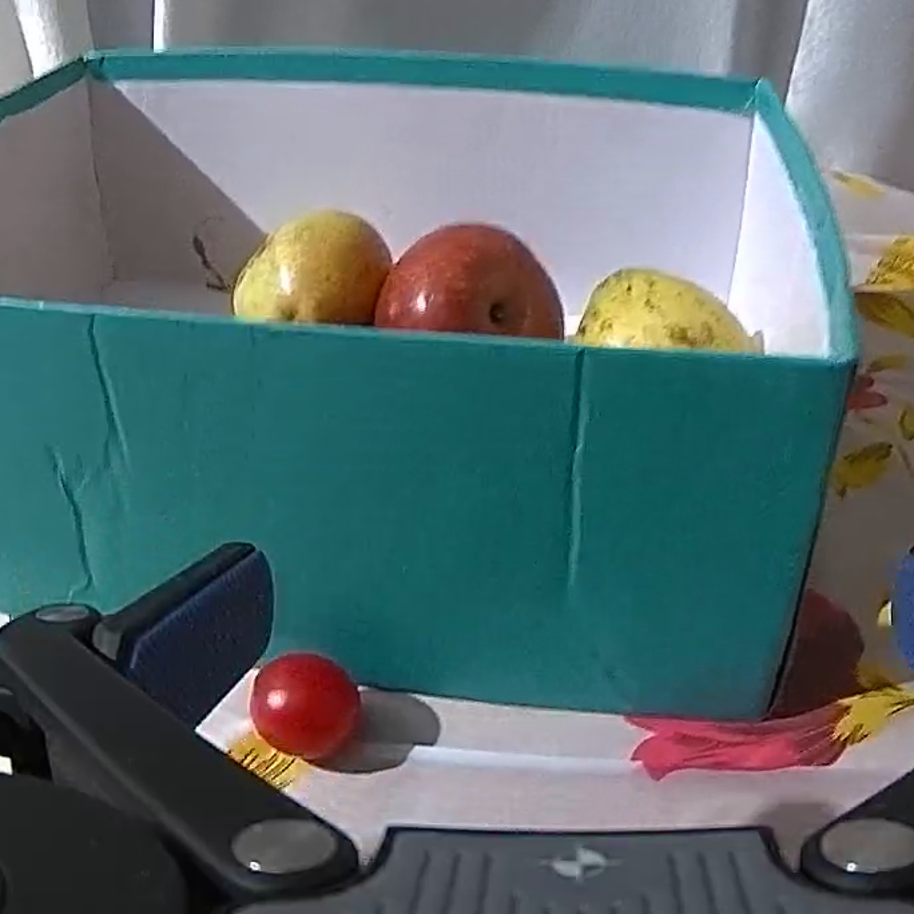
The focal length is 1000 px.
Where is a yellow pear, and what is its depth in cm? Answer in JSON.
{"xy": [643, 306], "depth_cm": 31.5}
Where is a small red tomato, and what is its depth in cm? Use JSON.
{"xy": [301, 704], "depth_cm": 21.9}
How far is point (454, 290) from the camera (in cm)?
32.7
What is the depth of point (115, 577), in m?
0.233
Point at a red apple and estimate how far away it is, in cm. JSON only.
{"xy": [465, 277], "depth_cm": 32.9}
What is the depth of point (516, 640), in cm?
23.0
